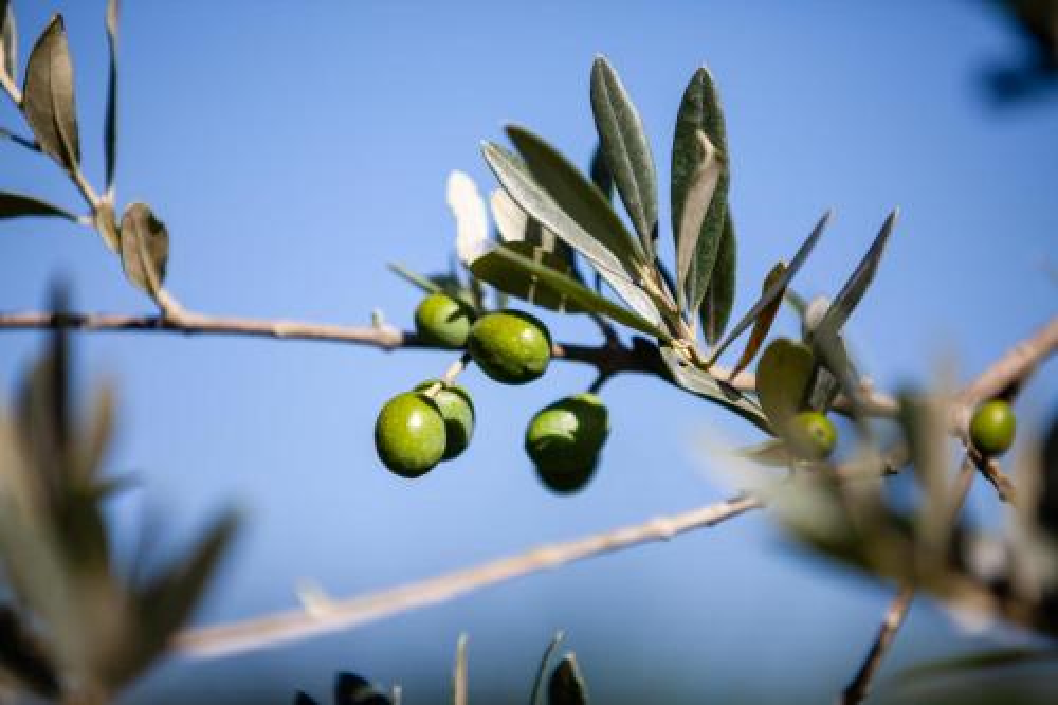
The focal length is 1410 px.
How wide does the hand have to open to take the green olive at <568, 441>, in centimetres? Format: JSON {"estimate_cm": 1.7}
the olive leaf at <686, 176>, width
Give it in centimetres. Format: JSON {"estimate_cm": 1.2}
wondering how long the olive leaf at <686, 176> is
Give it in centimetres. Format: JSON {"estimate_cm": 5.6}
